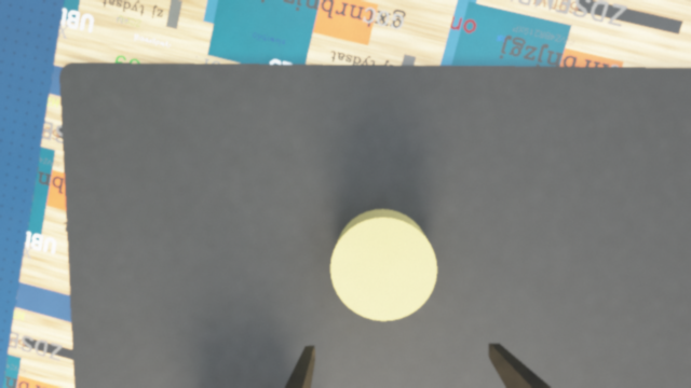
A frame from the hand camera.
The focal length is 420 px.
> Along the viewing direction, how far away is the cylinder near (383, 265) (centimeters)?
24.5
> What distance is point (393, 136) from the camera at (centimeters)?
27.2
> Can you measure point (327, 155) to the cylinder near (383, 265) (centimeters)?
8.1
